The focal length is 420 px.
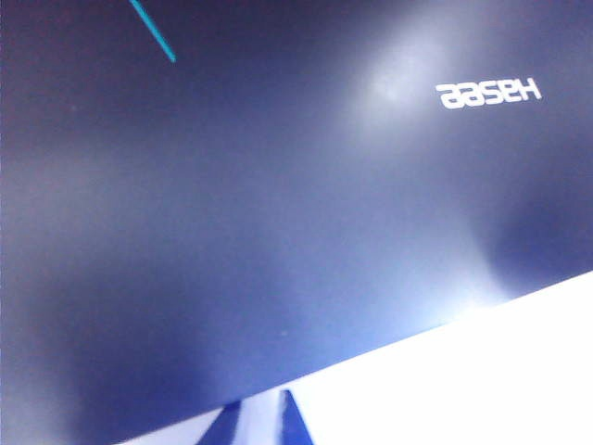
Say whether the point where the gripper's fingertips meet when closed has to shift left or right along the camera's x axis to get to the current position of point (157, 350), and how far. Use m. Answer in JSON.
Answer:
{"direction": "left", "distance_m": 0.026}

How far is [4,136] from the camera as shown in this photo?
0.107 meters

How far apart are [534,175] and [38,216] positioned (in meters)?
0.164

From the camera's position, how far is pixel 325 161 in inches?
5.45

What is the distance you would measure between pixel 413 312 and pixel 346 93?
0.078 m

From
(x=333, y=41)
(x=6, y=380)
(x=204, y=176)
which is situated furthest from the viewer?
(x=333, y=41)

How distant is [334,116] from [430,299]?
68 millimetres

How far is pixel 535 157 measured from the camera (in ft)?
0.541

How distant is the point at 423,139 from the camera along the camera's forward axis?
153 mm

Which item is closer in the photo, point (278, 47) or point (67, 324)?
point (67, 324)

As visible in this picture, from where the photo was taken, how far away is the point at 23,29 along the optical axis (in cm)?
11.8

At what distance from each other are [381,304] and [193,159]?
6.9 cm

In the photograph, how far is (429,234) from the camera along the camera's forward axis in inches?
5.59

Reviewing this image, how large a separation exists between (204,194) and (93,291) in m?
0.037

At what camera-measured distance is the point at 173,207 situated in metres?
0.114

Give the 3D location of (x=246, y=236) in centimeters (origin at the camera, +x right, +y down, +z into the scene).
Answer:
(-1.6, 0.4, 11.9)

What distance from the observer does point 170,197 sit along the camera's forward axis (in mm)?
115

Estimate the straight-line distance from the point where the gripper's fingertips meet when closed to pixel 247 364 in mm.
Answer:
13

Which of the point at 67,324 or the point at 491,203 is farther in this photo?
the point at 491,203

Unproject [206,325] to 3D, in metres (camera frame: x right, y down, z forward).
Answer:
(-0.025, 0.026, 0.106)

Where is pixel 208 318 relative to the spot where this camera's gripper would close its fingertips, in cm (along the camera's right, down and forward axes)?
(-1.5, -1.4, 1.2)

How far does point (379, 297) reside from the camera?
0.124 meters

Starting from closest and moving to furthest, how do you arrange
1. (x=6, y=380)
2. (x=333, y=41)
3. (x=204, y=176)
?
(x=6, y=380) → (x=204, y=176) → (x=333, y=41)

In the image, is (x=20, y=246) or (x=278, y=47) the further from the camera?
(x=278, y=47)

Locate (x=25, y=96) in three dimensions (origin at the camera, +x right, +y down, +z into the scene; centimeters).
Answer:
(-7.4, -3.4, 11.2)
